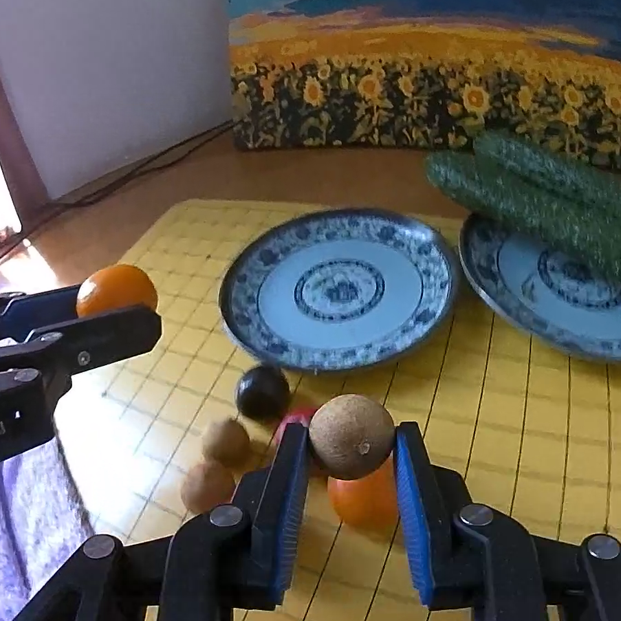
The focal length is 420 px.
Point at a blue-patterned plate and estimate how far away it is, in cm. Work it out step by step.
Position in the image: (339, 288)
Edges: (221, 313), (456, 266)
Size in pixels = sqrt((456 - 221)^2 + (313 - 266)^2) = 240 px
Real size ≈ 14.5 cm
Depth = focal length * real size / size in pixels = 420 * 14.5 / 240 = 25.4 cm
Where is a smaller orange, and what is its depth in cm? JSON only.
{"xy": [110, 288], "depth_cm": 14.5}
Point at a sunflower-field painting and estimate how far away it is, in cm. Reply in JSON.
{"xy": [408, 5], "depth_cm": 33.8}
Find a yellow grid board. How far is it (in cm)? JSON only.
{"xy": [572, 446], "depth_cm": 17.9}
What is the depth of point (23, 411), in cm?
7.8
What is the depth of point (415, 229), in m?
0.283
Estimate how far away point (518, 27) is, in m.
0.322
